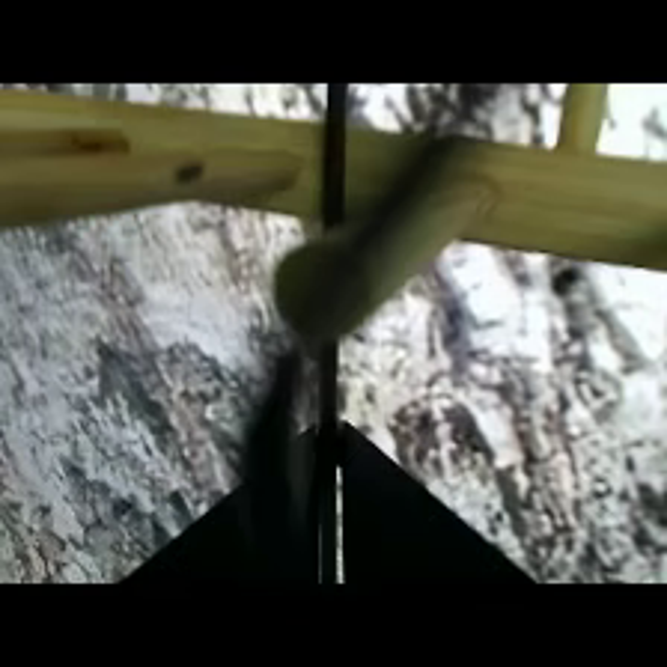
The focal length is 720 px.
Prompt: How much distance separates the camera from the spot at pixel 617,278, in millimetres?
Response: 145

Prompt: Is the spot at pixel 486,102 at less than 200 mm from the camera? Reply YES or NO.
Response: YES.

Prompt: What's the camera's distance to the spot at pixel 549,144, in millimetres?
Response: 143

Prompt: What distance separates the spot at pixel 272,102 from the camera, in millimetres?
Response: 161

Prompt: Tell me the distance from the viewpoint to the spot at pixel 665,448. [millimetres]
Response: 149

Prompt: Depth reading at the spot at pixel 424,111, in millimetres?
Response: 150

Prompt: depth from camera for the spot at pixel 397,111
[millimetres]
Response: 152

